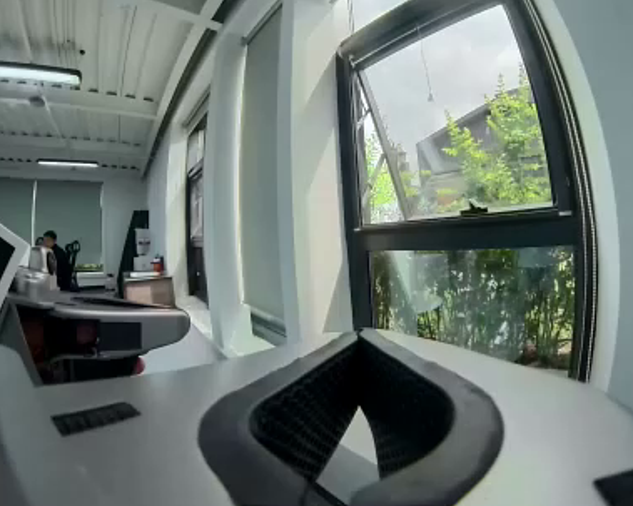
Let me know the depth of the spot at pixel (308, 226). Answer in m. No need to be exact. Answer: 0.8m
Quick one: depth of the spot at pixel (334, 329), in m? No need to be exact. Answer: 0.9m
Depth reading at the spot at pixel (450, 283), in m? No need to be exact. Answer: 0.8m
Order the spot at pixel (201, 42) and the spot at pixel (204, 24) by distance to the camera: which is closest? Answer: The spot at pixel (204, 24)
What is the direct line distance between the spot at pixel (238, 207) and the spot at pixel (201, 42), in m? No need to be exact. Answer: 1.6m
